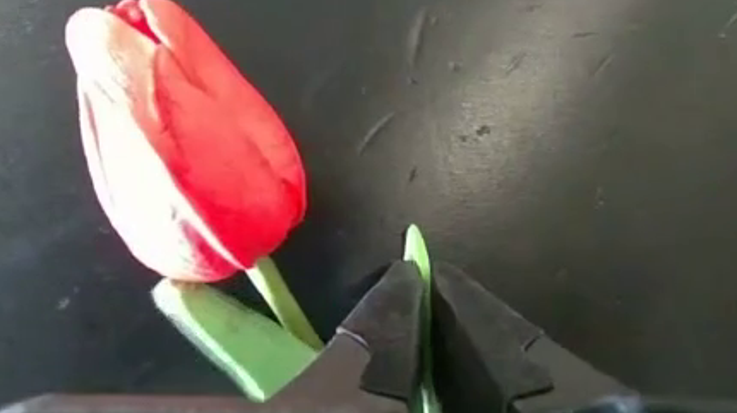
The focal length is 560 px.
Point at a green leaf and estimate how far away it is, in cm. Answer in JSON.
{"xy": [249, 347], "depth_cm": 9.6}
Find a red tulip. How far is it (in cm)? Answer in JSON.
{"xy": [196, 170], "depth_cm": 8.5}
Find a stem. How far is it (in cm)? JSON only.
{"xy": [264, 276], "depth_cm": 9.9}
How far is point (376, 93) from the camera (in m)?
0.109
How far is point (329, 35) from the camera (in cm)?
10.8
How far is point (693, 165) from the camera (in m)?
0.113
